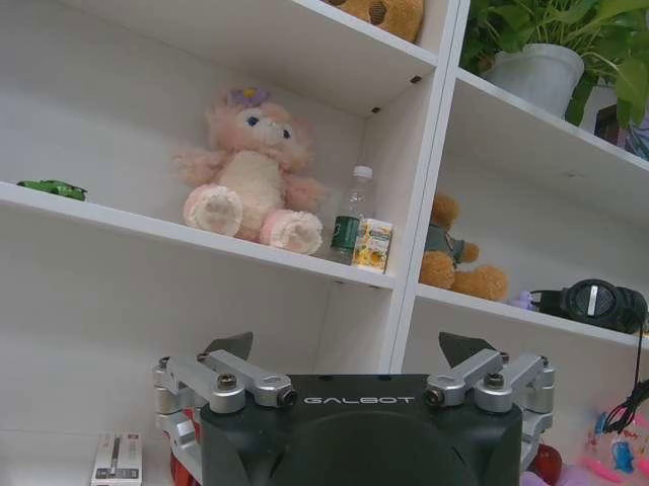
As the crow flies, the surface at (355, 66) to the surface at (70, 381) is 68.1cm.
The surface at (70, 381) has a depth from the camera of 63.3cm.
Of the surface at (547, 232) and the surface at (355, 66), the one nearer the lens is the surface at (355, 66).
From the viewpoint of this photo, the surface at (603, 397) is 105.8cm away.
From the viewpoint of this photo, the surface at (505, 334) is 94.3cm away.
Along the camera's viewing axis, the surface at (96, 434) is 64.1cm out.
The depth of the surface at (130, 350) is 66.4cm.
